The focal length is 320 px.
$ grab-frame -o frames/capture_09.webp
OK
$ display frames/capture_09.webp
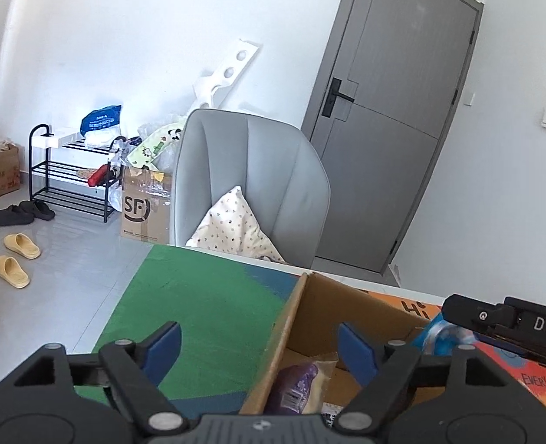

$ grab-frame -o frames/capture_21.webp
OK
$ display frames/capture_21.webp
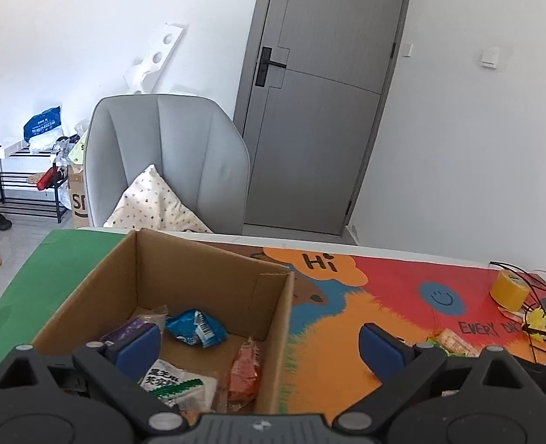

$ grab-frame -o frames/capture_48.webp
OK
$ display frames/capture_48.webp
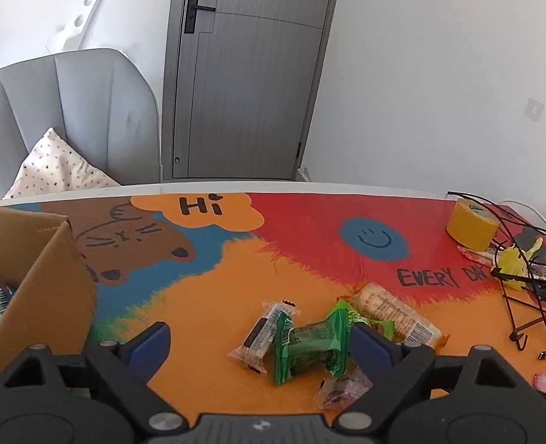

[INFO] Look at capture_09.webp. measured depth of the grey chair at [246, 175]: 0.86 metres
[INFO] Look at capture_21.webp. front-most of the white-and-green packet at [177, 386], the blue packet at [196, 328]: the white-and-green packet
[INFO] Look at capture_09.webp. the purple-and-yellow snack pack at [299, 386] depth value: 0.23 metres
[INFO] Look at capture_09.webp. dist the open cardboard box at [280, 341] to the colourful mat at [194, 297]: 0.19 metres
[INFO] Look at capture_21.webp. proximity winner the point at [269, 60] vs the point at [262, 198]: the point at [269, 60]
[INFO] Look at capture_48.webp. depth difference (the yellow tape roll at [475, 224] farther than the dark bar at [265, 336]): 0.18 metres
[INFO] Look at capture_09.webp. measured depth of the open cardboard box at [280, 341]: 0.21 metres
